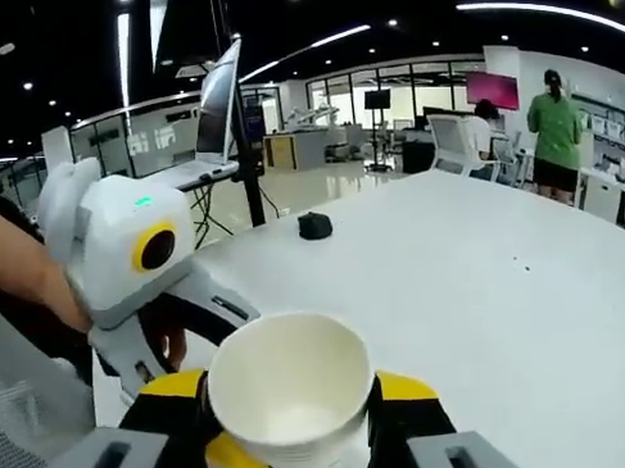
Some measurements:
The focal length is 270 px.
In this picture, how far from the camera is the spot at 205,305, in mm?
Approximately 162 millimeters
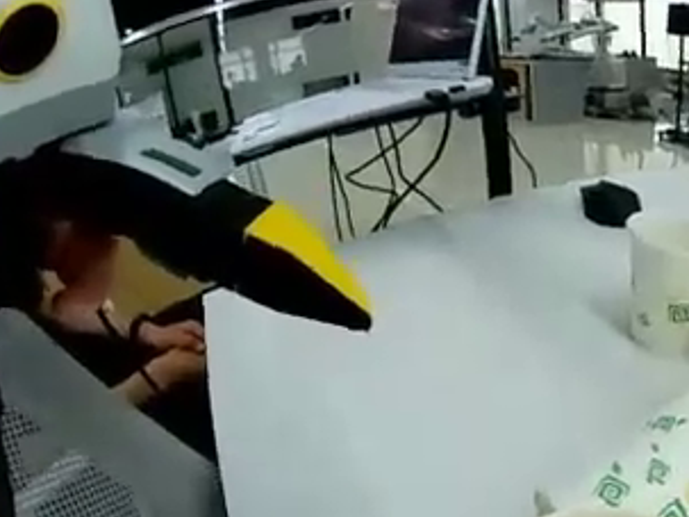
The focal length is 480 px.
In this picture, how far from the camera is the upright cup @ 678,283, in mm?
Approximately 238 millimeters
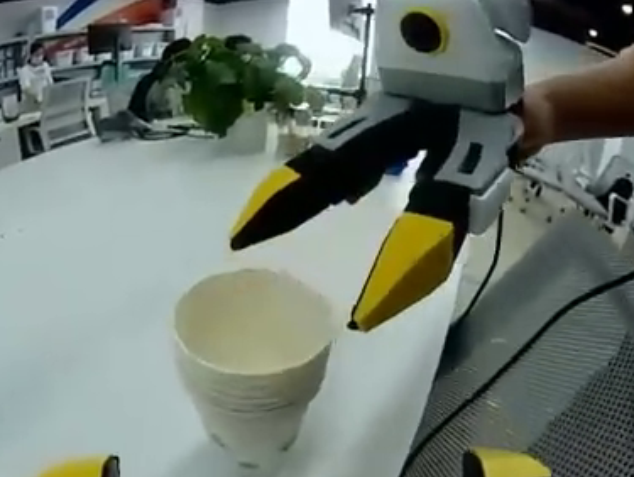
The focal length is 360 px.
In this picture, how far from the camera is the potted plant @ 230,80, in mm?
Approximately 711 millimeters
